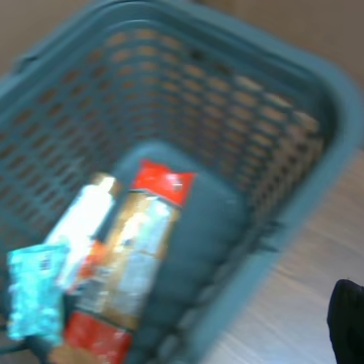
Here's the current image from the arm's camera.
Test item: indicate whether the red-and-tan packet at pixel [134, 237] is located left or right of the gripper.
Left
Is the white tube at pixel [81, 214] left or right of the gripper, and by how much?
Left: 10.3cm
Moving forward 60cm along where it's aimed, does the hand stay short of the white tube at pixel [81, 214]?
No
Relative to my gripper, is the grey basket at pixel [261, 71] on the left or the right?
Right
How far would the fingers have to move in a straight line to touch the teal sachet at pixel [33, 288]?
Around 38.2cm
Project the fingertip-to-red-and-tan packet at pixel [134, 237] vector onto the approach axis: how long is it?
Around 32.4cm
Given the gripper's current pointing direction, how far ahead of the fingertips is the grey basket at pixel [261, 71]?
Around 26.0cm
